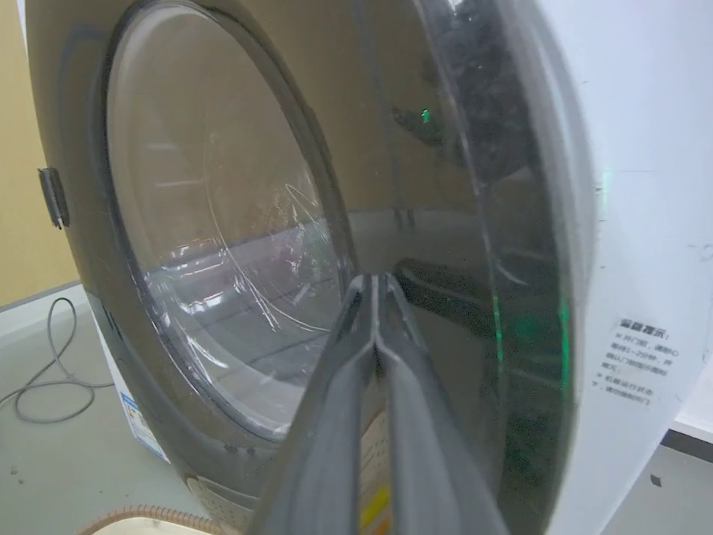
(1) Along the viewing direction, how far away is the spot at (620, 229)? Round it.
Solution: Around 7 in
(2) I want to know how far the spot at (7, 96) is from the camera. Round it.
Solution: Around 29 in
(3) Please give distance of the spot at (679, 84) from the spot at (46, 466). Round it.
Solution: Around 35 in
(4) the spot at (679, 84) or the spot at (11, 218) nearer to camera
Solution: The spot at (679, 84)
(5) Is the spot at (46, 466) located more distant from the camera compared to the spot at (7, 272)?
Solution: No
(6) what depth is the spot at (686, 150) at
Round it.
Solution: Around 6 in
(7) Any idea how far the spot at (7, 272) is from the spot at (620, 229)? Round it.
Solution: Around 46 in
